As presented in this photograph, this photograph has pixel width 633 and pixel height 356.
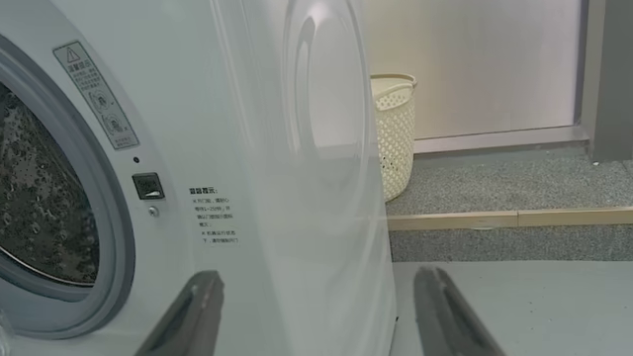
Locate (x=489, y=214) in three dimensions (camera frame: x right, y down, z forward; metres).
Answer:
(0.365, 0.077, 1.029)

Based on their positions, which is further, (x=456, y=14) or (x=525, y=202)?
(x=456, y=14)

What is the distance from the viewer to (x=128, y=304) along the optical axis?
0.463m

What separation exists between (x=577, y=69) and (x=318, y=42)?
936 mm

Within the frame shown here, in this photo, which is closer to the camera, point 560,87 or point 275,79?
point 275,79

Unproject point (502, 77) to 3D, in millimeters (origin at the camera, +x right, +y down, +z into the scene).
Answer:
(467, -251, 1241)

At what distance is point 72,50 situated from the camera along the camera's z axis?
0.360 m

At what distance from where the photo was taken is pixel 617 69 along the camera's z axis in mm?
1059

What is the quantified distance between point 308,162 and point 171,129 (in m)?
0.150

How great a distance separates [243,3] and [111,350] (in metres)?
0.372

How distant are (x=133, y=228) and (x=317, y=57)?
244 mm

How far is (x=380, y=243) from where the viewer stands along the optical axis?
78.0 cm

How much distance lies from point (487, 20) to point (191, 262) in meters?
1.048

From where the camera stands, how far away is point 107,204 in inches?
16.21

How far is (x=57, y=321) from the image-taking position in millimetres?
514

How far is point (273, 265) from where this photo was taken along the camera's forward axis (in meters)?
0.380

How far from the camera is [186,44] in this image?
322mm

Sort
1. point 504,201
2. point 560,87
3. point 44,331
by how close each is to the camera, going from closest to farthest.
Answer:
1. point 44,331
2. point 504,201
3. point 560,87

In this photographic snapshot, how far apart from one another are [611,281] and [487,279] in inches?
9.10

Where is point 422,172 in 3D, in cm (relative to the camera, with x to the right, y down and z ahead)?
(27.5, -1.3, 127.0)

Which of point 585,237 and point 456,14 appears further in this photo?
point 456,14

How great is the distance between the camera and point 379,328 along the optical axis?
73.9cm

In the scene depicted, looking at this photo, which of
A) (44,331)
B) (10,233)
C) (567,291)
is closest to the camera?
(44,331)
